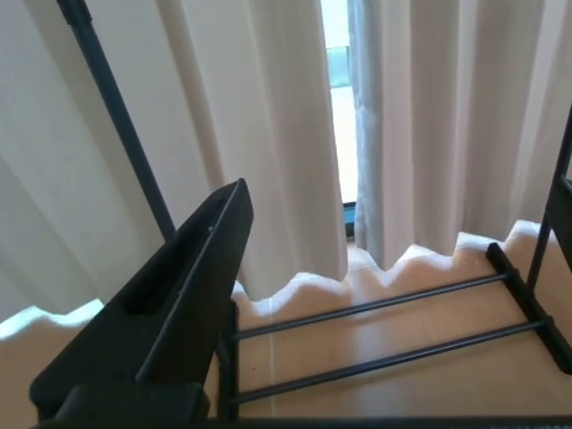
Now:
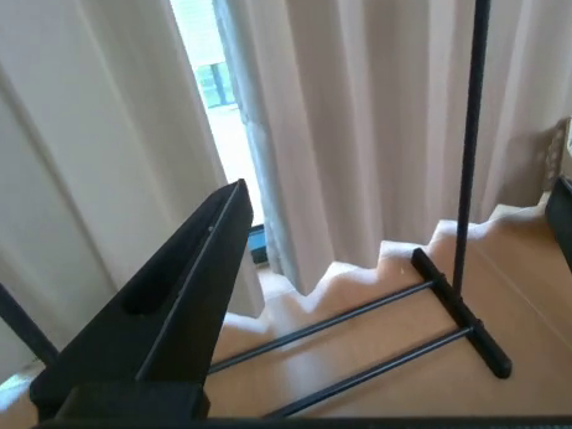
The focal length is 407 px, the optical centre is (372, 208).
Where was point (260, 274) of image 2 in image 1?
[348, 246]
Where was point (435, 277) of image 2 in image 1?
[508, 271]
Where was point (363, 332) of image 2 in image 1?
[435, 312]
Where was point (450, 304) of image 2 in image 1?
[521, 298]
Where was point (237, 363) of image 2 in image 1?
[315, 322]
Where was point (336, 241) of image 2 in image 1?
[418, 225]
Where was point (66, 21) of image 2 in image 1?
[234, 9]
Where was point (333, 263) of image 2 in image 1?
[412, 246]
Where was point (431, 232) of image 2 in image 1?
[509, 230]
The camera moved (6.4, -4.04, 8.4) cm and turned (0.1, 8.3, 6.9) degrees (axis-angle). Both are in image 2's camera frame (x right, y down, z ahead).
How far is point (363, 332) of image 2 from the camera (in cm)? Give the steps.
Match in image 1: (435, 312)
Lens distortion: small
Corrected for the turn = (435, 312) rotated by (-0.1, -8.3, -6.9) degrees = (388, 307)
Shift in x = 388 − 363 = 25 px
Pixels from centre = 388 − 372 = 16 px
Depth = (focal length × move right − pixels from centre × move ahead) / shift = (407 × 6.4 − 16 × 8.4) / 25 = (2604.8 − 134.4) / 25 = 2470.4 / 25 = 98.8 cm
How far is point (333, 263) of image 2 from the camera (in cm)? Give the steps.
Match in image 1: (412, 246)
Lens distortion: small
Corrected for the turn = (412, 246) rotated by (-0.1, -8.3, -6.9) degrees = (357, 245)
Shift in x = 357 − 333 = 24 px
Pixels from centre = 357 − 372 = -15 px
Depth = (focal length × move right − pixels from centre × move ahead) / shift = (407 × 6.4 − (-15) × 8.4) / 24 = (2604.8 − (-126)) / 24 = 2730.8 / 24 = 113.8 cm
